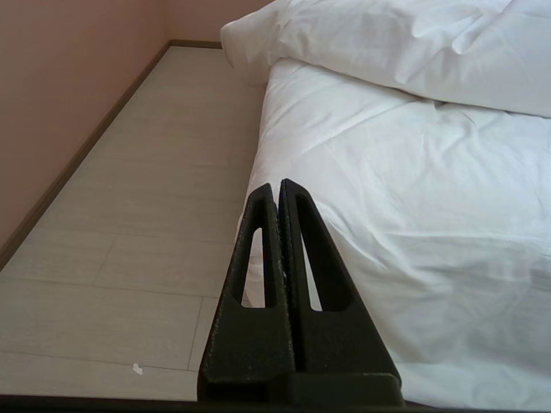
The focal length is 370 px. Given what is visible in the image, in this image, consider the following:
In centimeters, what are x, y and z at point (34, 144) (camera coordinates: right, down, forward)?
(-71.7, -18.6, 104.7)

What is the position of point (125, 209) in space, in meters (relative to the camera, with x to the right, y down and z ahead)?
(-0.480, 0.009, 1.148)

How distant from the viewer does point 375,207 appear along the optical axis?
409 millimetres

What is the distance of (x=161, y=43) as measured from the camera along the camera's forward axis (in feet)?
7.168

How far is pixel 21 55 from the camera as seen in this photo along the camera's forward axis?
0.959m

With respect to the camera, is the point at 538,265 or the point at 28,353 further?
the point at 28,353

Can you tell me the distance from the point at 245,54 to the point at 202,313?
615 millimetres

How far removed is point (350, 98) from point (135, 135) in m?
1.171

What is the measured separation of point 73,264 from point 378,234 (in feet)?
2.869

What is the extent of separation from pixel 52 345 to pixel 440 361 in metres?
0.783

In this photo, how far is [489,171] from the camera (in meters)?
0.433

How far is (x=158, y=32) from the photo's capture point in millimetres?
2099

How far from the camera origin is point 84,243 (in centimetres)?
102.3

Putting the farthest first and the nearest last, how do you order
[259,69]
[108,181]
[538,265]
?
[108,181], [259,69], [538,265]

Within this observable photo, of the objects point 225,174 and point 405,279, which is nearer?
point 405,279

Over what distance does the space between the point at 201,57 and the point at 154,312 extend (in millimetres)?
1777

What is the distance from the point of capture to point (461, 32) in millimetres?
487

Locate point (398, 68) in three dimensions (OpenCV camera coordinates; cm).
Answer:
(16.8, -19.1, 53.1)

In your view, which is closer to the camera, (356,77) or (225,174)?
(356,77)

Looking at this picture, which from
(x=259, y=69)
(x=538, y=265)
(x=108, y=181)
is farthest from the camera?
(x=108, y=181)

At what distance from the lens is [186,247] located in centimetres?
104.9

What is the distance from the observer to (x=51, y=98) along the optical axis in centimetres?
111.6

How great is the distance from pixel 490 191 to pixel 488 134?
114 mm
